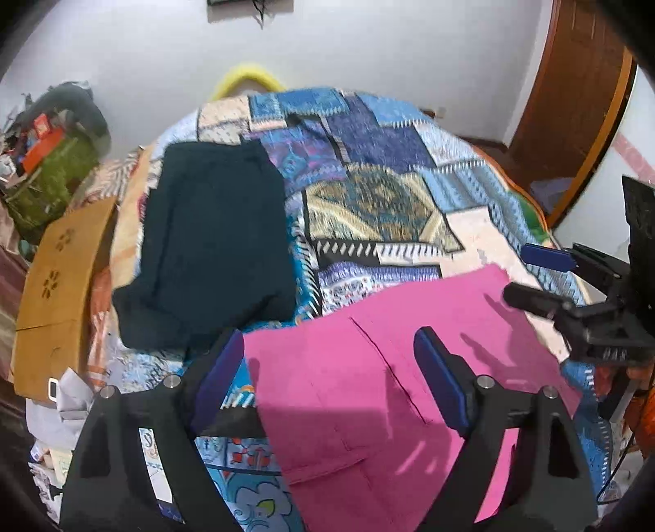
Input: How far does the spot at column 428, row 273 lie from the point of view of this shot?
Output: ~29.6 cm.
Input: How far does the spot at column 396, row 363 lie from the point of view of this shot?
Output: ~17.6 cm.
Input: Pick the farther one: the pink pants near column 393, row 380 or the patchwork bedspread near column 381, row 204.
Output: The patchwork bedspread.
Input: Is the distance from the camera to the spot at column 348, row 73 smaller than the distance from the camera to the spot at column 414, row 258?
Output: No.
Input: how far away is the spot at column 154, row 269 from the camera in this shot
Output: ~26.9 cm.
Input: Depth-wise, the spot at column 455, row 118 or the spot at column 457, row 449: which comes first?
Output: The spot at column 457, row 449.
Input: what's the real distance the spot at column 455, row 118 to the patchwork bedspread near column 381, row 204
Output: ~177.1 cm.
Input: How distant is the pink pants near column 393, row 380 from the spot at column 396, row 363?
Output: ~1.4 cm.
